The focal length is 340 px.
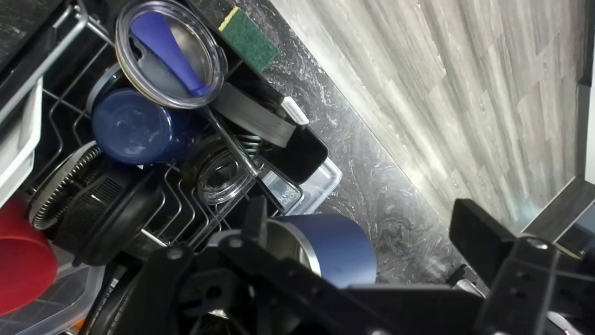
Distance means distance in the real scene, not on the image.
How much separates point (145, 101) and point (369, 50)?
66.33 inches

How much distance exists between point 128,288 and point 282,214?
0.628ft

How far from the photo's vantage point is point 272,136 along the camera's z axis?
11.14 inches

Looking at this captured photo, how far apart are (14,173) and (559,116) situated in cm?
460.4

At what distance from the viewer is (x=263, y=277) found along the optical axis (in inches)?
3.58

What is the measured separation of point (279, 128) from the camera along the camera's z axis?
0.931ft

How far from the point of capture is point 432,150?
2.638 m

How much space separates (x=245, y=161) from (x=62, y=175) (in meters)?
0.137

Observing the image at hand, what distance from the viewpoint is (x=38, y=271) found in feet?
0.900

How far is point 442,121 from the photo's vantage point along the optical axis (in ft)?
8.219

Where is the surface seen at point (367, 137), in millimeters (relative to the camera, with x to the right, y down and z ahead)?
(142, -63, 688)

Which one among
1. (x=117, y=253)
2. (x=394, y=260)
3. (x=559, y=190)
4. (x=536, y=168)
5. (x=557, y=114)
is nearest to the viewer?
(x=117, y=253)

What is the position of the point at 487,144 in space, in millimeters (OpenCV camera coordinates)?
(1732, -217, 3106)

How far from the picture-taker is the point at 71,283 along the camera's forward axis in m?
0.401

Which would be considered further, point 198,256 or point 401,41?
point 401,41

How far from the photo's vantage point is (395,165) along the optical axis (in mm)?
789

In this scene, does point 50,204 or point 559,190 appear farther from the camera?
point 559,190
